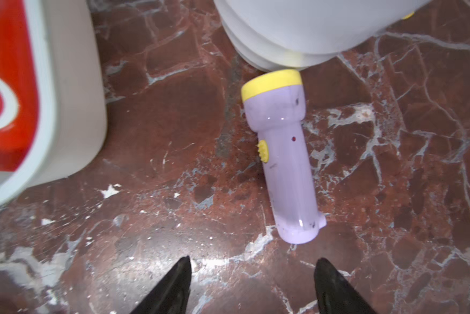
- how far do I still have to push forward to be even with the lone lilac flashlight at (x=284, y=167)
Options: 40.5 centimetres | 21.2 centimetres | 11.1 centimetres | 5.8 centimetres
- 5.8 centimetres
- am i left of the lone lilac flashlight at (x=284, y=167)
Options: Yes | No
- Yes
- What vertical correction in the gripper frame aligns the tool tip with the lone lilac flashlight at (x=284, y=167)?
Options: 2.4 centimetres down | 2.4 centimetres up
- 2.4 centimetres up
